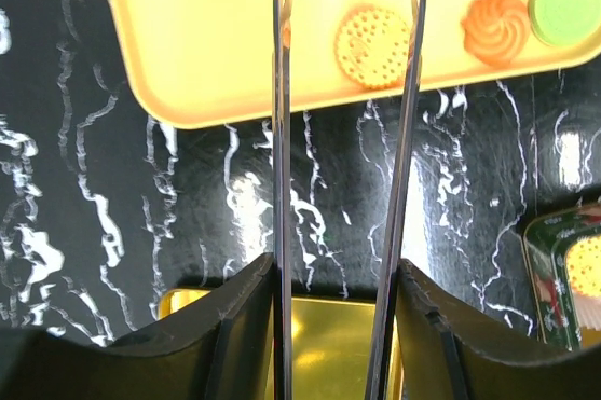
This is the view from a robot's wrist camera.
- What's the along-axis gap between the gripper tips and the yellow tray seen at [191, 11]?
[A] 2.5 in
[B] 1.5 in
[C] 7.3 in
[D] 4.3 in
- [C]
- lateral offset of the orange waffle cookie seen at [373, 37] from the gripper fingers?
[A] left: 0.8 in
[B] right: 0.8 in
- [B]
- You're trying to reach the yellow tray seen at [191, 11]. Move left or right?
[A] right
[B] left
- [B]
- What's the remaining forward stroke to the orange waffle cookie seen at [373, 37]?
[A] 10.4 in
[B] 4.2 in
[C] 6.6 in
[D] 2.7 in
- [C]
